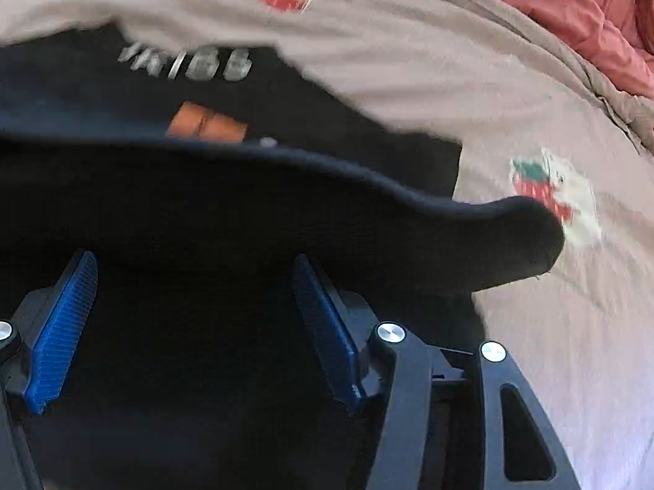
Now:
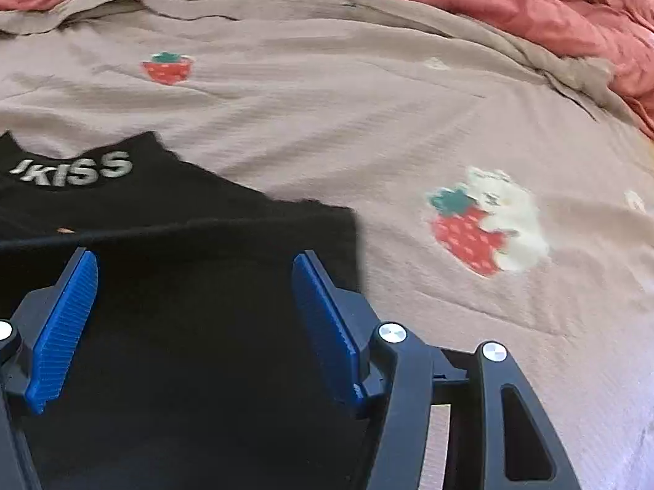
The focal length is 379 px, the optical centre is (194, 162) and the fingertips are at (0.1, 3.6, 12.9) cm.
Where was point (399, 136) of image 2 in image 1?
[486, 107]
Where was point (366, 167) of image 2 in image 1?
[463, 122]
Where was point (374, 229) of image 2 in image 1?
[469, 173]
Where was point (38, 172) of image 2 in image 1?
[147, 62]
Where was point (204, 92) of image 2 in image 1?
[317, 26]
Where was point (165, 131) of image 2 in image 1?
[283, 49]
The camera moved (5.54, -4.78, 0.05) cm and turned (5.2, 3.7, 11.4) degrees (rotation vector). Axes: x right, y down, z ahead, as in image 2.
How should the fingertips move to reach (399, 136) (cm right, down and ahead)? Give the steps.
In image 1: (486, 107)
Lens distortion: too large to triangulate
Estimated depth ≈ 25.6 cm
Right of the camera ≈ 15.4 cm
Down from the camera ≈ -2.0 cm
From the fingertips = (right, down, depth) − fingertips = (15.4, -2.0, 25.6) − (0.1, 3.6, 12.9) = (15.3, -5.6, 12.7) cm
If I closed now, would that point be between the fingertips? no
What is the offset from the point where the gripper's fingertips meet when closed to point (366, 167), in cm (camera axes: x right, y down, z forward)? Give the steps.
In image 1: (463, 122)
Lens distortion: too large to triangulate
Estimated depth ≈ 23.9 cm
Right of the camera ≈ 11.7 cm
Down from the camera ≈ 0.3 cm
From the fingertips = (right, down, depth) − fingertips = (11.7, 0.3, 23.9) − (0.1, 3.6, 12.9) = (11.6, -3.3, 11.0) cm
If I closed now, would that point be between the fingertips? no
